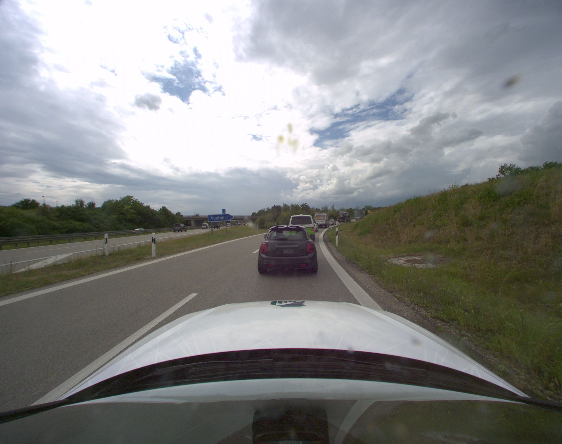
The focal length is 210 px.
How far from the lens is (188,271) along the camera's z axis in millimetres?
6674

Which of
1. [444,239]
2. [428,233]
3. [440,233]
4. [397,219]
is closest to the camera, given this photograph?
[444,239]

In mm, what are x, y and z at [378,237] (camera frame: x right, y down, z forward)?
(6761, 1233, 15207)

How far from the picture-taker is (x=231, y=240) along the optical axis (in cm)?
1692

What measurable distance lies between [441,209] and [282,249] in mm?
10599

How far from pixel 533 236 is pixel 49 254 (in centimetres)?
2146

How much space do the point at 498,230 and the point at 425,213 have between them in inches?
255

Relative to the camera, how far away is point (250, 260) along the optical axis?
8.37m

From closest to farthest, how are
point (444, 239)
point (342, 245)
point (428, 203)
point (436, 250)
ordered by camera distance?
point (436, 250) → point (444, 239) → point (342, 245) → point (428, 203)

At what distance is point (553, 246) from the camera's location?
527 cm

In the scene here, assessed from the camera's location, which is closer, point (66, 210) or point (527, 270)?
point (527, 270)

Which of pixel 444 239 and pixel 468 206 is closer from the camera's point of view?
pixel 444 239

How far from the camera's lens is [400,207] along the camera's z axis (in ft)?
61.5

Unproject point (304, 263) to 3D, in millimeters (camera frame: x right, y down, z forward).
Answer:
(532, 1171, 5806)

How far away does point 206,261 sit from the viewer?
26.8 ft

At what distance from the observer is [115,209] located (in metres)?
64.6

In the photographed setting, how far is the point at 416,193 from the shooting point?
56.4 feet

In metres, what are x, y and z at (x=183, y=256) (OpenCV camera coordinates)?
(-4.58, 1.60, 9.50)

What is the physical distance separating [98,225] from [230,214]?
4492cm

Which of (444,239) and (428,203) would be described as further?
(428,203)

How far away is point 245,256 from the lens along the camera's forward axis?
362 inches

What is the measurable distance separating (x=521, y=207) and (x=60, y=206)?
74.2m

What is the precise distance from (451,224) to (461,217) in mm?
457
